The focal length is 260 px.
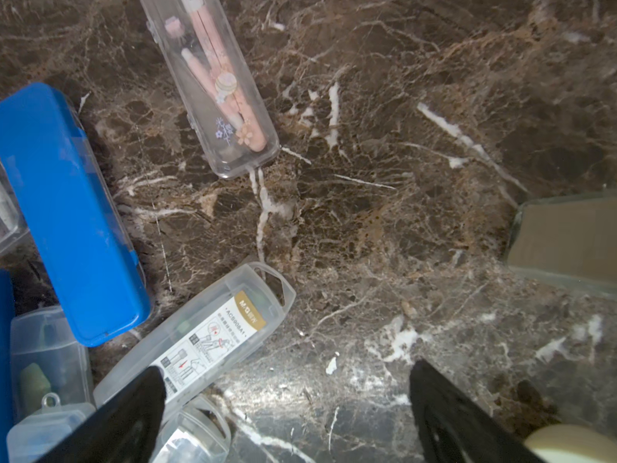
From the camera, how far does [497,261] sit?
174 millimetres

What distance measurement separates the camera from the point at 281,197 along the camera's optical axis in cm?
17.0

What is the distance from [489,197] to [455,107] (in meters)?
0.057

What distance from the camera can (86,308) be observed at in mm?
148

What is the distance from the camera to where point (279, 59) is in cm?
16.9

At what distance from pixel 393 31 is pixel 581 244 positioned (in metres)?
0.148

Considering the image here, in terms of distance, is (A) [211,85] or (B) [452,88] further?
(B) [452,88]

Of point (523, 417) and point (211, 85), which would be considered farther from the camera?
point (523, 417)

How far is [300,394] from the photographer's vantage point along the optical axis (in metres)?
0.171

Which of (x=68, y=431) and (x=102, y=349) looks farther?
(x=102, y=349)

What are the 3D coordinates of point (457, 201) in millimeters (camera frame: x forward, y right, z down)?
(173, 93, -18)

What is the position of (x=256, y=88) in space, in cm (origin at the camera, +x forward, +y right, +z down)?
(15.2, -3.2, -8.0)

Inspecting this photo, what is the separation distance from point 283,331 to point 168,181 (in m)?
0.122

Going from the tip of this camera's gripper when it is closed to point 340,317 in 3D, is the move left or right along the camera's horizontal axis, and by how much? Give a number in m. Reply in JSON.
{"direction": "right", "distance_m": 0.028}

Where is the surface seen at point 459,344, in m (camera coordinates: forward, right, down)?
(0.174, 0.094, 0.066)

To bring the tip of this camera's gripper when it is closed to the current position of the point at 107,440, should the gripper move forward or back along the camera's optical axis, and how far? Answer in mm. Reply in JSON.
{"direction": "back", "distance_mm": 31}

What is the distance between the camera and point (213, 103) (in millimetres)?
151

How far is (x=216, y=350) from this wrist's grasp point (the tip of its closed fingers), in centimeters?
7.5

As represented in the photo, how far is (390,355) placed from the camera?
17.3 centimetres

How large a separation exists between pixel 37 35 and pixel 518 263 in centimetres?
34.1

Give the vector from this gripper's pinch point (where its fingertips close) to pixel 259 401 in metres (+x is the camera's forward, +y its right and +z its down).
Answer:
(0.075, -0.025, 0.055)

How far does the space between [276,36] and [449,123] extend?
0.123 m

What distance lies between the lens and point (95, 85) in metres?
0.165

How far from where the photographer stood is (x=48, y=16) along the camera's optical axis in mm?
163

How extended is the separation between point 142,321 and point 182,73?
147 millimetres
